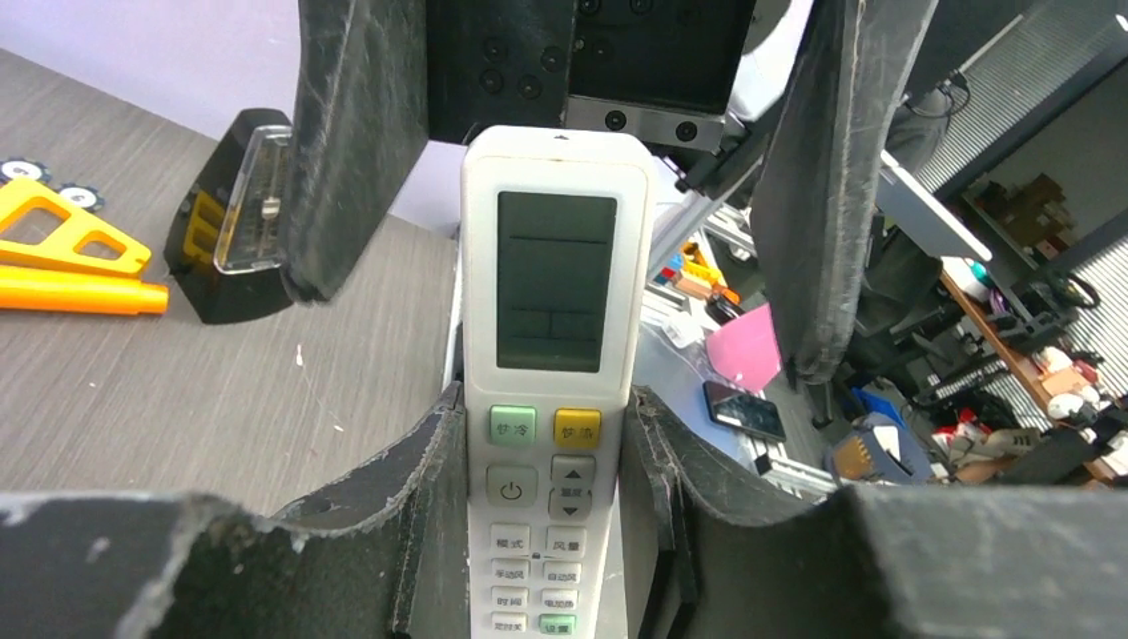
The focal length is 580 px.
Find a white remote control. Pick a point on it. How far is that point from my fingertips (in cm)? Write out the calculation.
Where the fingertips would meet: at (551, 392), depth ≈ 14.9 cm
White remote control: at (558, 185), depth ≈ 10.0 cm
Forward = object depth - fingertip depth = 10.0 - 14.9 = -4.9 cm
Right of the fingertips ≈ 0.2 cm
Down from the fingertips ≈ -4.2 cm
Total distance = sqrt(forward^2 + right^2 + down^2) = sqrt((-4.9)^2 + 0.2^2 + (-4.2)^2) = 6.5 cm
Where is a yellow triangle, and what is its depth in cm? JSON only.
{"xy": [25, 196], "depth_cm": 51.2}
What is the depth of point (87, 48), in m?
0.656
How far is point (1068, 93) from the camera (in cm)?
431.6
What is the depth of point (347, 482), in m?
0.083
